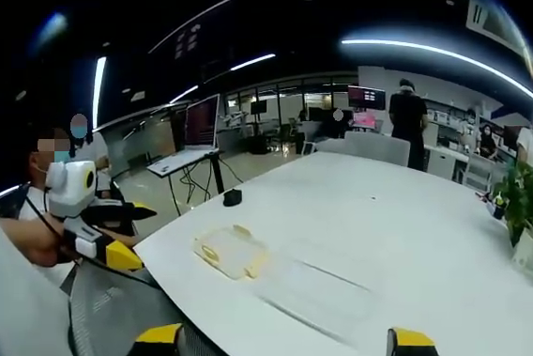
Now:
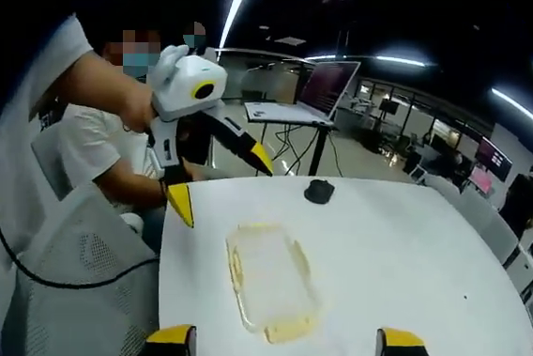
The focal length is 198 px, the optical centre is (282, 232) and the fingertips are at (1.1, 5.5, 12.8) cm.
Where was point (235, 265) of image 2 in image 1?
[208, 254]
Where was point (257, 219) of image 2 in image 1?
[201, 232]
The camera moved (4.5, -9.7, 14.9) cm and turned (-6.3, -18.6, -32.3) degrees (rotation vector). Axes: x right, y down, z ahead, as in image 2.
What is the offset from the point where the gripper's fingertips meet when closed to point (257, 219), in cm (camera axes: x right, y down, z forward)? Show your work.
Same point in image 1: (201, 232)
Lens distortion: too large to triangulate
Estimated depth ~ 37.3 cm
Right of the camera = (x - centre x) * depth / focal length = (257 - 282) * 37.3 / 198 = -4.7 cm
Down from the camera = (y - centre y) * depth / focal length = (219 - 232) * 37.3 / 198 = -2.4 cm
Offset = (right, down, depth) - fingertips = (-4.7, -2.4, 37.3) - (1.1, 5.5, 12.8) = (-5.8, -7.9, 24.5) cm
Between the fingers? no
